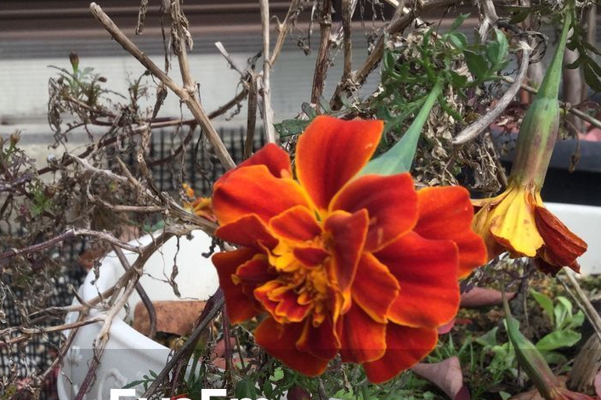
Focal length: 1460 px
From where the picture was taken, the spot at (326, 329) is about 11.2 inches away.
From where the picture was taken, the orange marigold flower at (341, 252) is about 11.0 inches away.
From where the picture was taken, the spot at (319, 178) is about 11.7 inches away.
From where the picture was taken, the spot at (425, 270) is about 11.3 inches away.
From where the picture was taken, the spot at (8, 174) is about 20.1 inches away.
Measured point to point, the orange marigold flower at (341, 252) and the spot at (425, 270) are 0.7 inches apart.
